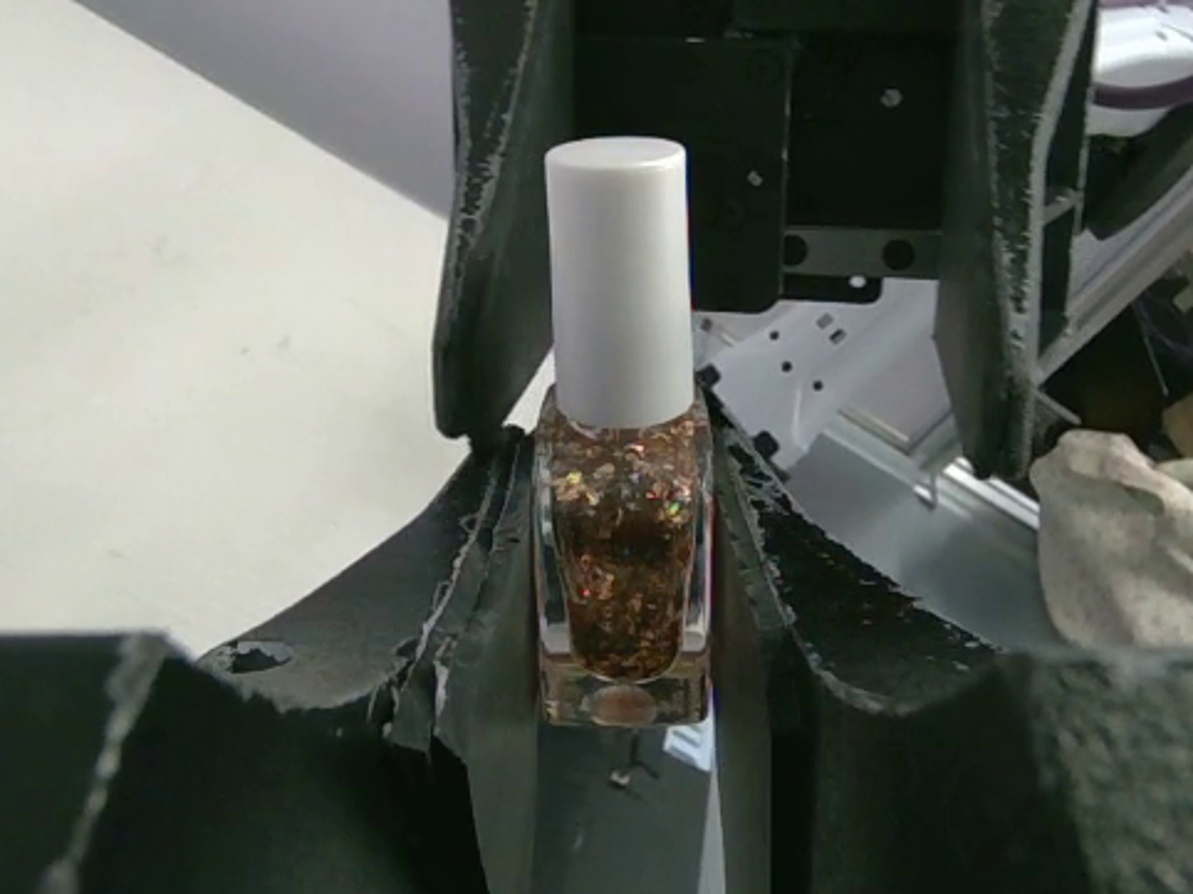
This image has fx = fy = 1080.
Judged by actual dimensions rather than image size, the smaller of the bottle and the white cap @ (615, 177) is the white cap.
Sliding the bottle over to the white cap @ (615, 177) would move it in the image in this vertical direction: up.
